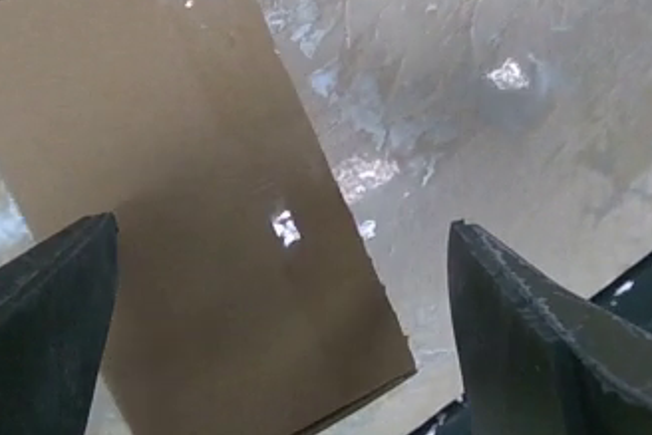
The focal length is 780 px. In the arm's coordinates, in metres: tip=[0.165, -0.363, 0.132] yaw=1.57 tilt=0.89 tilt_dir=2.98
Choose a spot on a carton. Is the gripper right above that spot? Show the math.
Carton: at (124, 76)
Spot straight below the gripper: (273, 232)
Gap right in the image ≈ -0.030 m
Gap up in the image ≈ 0.031 m
Image right, in the arm's axes = (cos(yaw), sin(yaw)) = (cos(1.57), sin(1.57)) = (0.001, 1.000)
Image up, in the arm's axes = (-sin(yaw), cos(yaw)) = (-1.000, 0.001)
Move = gap right × image right + gap up × image up = -0.030 × (0.001, 1.000) + 0.031 × (-1.000, 0.001) = (-0.031, -0.030) m
New position = tip + move = (0.165, -0.363) + (-0.031, -0.030) = (0.134, -0.393) m
Length of the move = √((-0.031)² + (-0.030)²) = 0.043 m
Lined up (within 0.02 m)? 0.043 ≥ 0.02, so no
